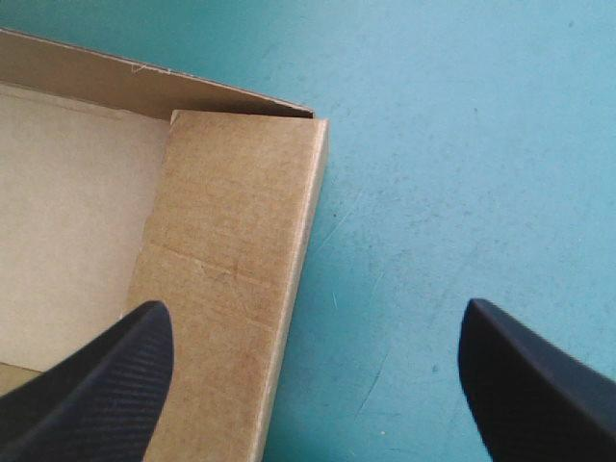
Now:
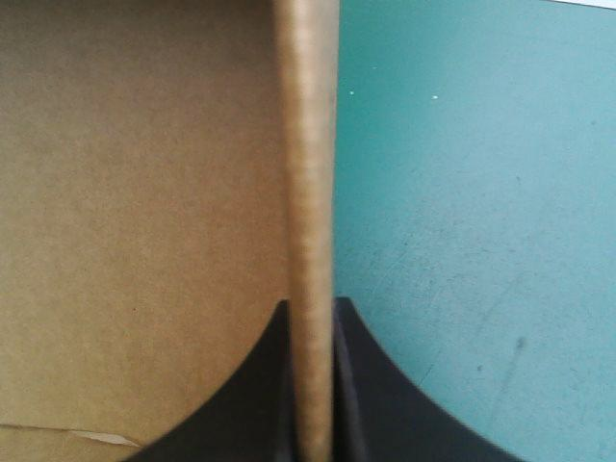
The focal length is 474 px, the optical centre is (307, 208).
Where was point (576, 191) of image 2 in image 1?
[544, 124]
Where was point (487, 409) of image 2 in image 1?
[445, 414]
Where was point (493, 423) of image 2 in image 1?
[452, 428]
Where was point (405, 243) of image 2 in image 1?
[334, 213]
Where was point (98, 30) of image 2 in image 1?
out of view
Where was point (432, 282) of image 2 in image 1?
[373, 264]
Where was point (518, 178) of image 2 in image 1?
[474, 110]
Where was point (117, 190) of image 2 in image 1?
out of view
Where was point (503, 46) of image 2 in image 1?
out of view
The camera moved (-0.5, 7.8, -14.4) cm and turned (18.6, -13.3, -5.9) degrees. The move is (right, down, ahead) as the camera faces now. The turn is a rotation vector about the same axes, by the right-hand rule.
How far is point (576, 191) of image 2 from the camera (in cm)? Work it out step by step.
Match in image 1: (544, 124)
Lens distortion: small
Without the rotation = (544, 124) rotated by (-18.6, 13.3, 5.9) degrees = (705, 314)
Disparity in x = 705 - 576 = 129 px
Pixels from centre = 705 - 307 = 398 px
Depth = (focal length · move right - pixels from centre · move ahead) / disparity = (474 · (-0.5) - 398 · (-14.4)) / 129 = (-237 - (-5731.2)) / 129 = 5494.2 / 129 = 42.6 cm
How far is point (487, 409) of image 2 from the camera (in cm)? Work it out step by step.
Match in image 1: (445, 414)
Lens distortion: small
Without the rotation = (445, 414) rotated by (-18.6, 13.3, 5.9) degrees = (591, 706)
Disparity in y = 706 - 409 = 297 px
Pixels from centre = 706 - 208 = 498 px
Depth = (focal length · move down - pixels from centre · move ahead) / disparity = (474 · 7.8 - 498 · (-14.4)) / 297 = (3697.2 - (-7171.2)) / 297 = 10868.4 / 297 = 36.6 cm
